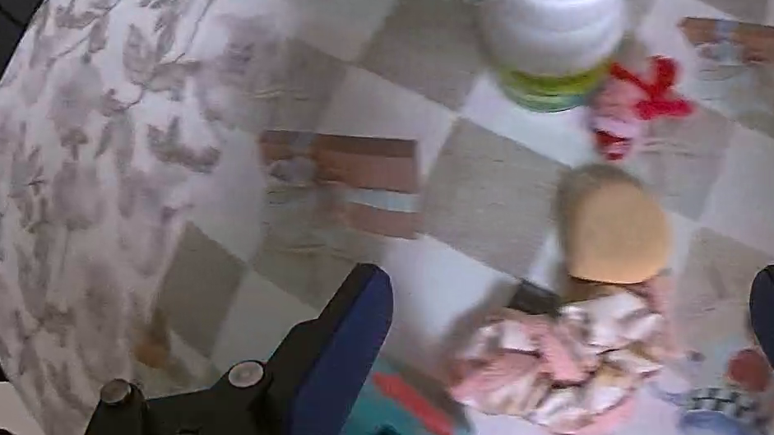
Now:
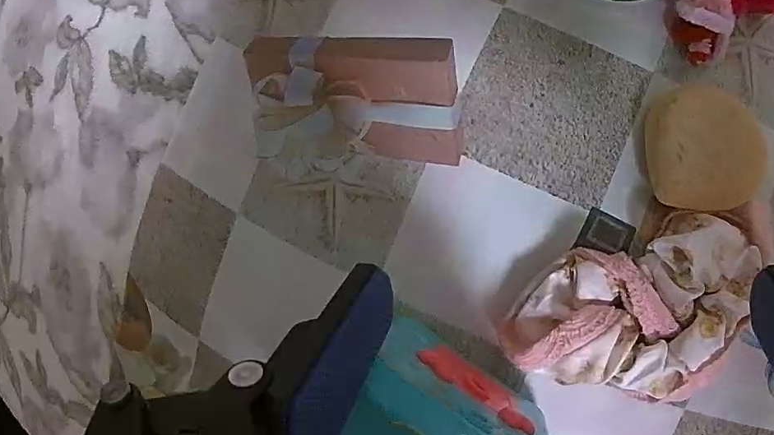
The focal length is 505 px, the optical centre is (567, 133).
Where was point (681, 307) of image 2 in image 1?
[588, 360]
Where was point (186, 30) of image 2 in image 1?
[212, 116]
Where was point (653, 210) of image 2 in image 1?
[569, 281]
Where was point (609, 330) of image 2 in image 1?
[525, 374]
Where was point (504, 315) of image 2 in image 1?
[445, 357]
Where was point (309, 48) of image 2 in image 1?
[307, 142]
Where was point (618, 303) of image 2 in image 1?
[535, 353]
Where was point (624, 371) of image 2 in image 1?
[538, 407]
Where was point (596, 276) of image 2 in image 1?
[518, 331]
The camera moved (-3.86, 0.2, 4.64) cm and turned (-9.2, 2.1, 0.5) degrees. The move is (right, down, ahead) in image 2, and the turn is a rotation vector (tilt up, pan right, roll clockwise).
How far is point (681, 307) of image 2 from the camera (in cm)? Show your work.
In image 1: (588, 360)
Lens distortion: too large to triangulate
Estimated depth ≈ 16.5 cm
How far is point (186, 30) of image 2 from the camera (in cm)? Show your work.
In image 1: (212, 116)
Lens distortion: too large to triangulate
Estimated depth ≈ 17.8 cm
